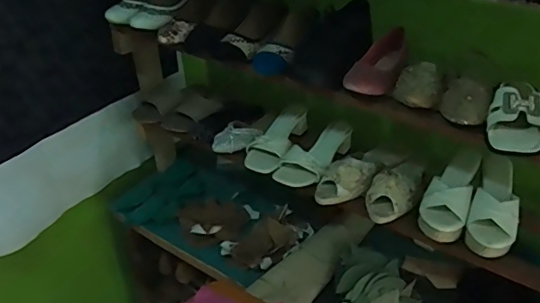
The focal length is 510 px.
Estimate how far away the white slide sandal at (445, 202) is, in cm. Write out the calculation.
Edges: (463, 150), (438, 242)
True span across the view ≈ 18.3 cm
Span in pixels = sqrt((463 - 438)^2 + (242 - 150)^2) = 95 px
Distance from the camera = focal length * true span / span in pixels = 510 * 18.3 / 95 = 98.2 cm
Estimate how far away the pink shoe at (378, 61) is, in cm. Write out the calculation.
Edges: (403, 27), (346, 89)
True span across the view ≈ 15.3 cm
Span in pixels = sqrt((403 - 346)^2 + (89 - 27)^2) = 84 px
Distance from the camera = focal length * true span / span in pixels = 510 * 15.3 / 84 = 92.9 cm
